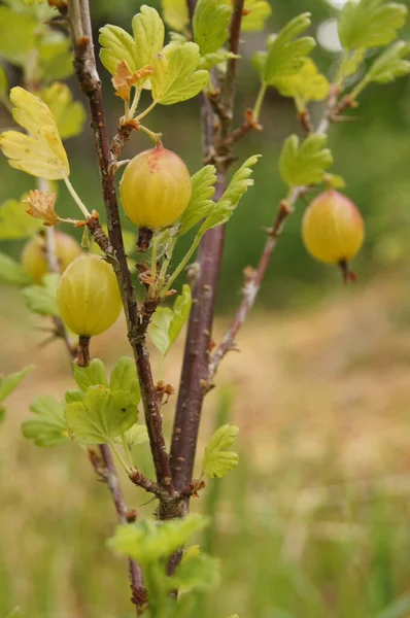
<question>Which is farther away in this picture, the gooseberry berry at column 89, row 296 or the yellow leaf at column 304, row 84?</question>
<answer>the yellow leaf</answer>
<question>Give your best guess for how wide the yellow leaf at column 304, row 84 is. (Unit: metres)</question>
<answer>0.016 metres</answer>
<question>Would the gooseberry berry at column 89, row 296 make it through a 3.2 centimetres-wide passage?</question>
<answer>yes</answer>
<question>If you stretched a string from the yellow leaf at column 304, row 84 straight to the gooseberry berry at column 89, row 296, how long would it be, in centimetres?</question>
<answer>11.9 centimetres</answer>
